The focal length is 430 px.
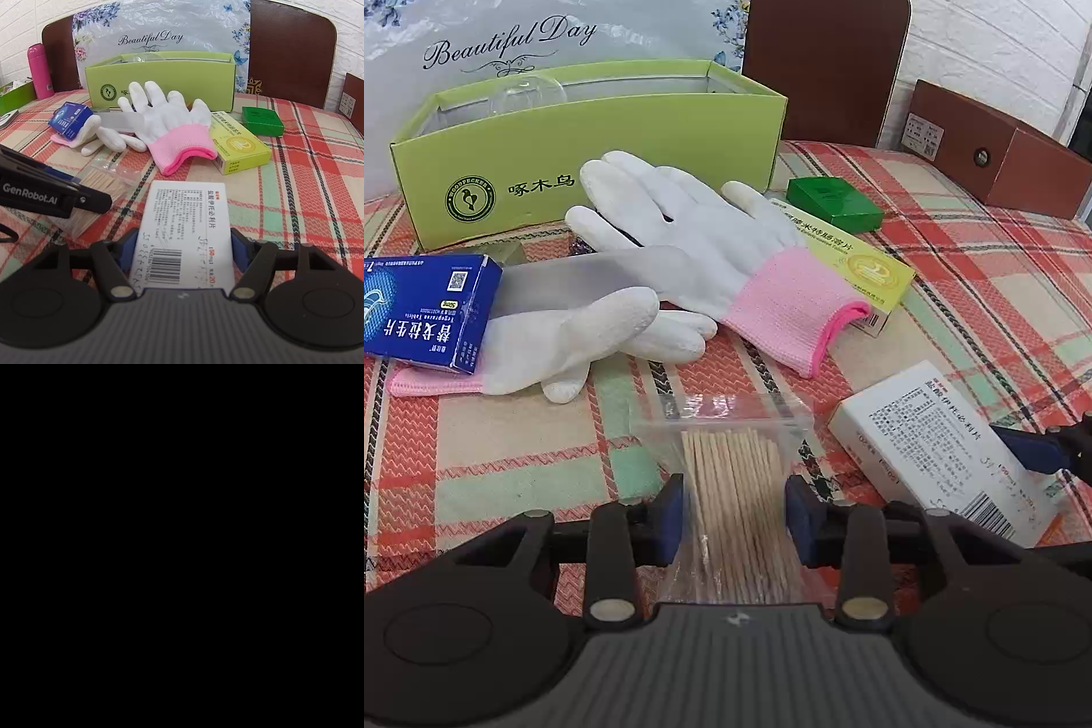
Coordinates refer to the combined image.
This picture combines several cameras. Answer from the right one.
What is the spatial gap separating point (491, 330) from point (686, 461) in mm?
116

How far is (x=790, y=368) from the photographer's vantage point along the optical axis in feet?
0.706

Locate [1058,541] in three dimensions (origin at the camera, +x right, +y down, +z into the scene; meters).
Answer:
(0.173, 0.091, 0.161)

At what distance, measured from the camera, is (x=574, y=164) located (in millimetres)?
250

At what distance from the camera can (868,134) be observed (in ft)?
1.597

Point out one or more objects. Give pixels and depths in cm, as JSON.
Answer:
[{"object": "blue carton", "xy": [418, 313], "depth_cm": 16.7}]

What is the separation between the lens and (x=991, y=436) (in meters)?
0.178

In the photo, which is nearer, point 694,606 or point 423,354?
point 694,606

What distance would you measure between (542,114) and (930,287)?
0.293 metres

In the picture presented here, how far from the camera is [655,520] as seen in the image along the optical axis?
0.315ft

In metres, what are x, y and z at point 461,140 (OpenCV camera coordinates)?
(-0.164, -0.139, 0.200)

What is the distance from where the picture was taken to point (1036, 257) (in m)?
0.377

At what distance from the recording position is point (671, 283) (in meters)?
0.210

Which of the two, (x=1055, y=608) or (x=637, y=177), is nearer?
(x=1055, y=608)

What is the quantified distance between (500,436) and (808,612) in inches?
6.21

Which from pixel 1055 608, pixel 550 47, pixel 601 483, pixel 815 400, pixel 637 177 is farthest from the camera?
pixel 550 47

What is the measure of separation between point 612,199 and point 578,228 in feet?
0.081

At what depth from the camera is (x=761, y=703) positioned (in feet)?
0.133
